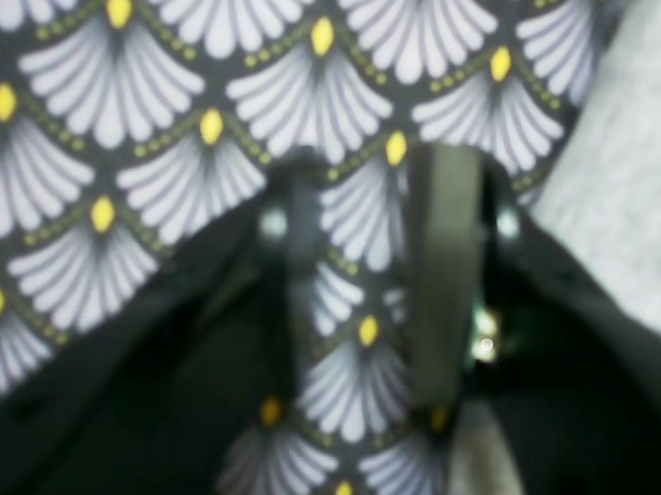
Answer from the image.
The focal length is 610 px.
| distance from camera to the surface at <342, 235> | 127 mm. |
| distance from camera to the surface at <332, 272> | 128 mm. |
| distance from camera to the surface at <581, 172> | 110 mm. |
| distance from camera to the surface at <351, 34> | 119 mm. |
